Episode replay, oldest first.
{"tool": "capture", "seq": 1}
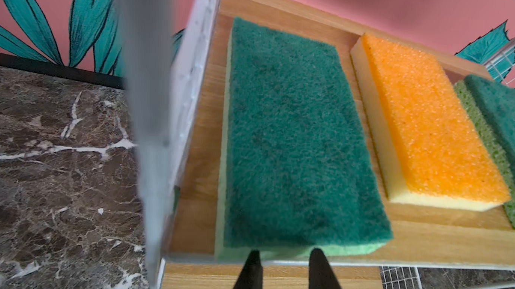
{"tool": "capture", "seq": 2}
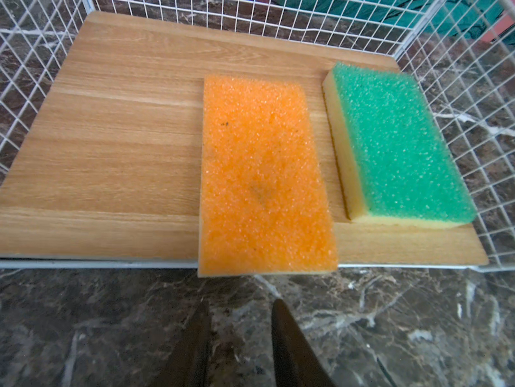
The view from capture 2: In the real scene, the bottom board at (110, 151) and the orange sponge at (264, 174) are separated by 9cm, point to point.
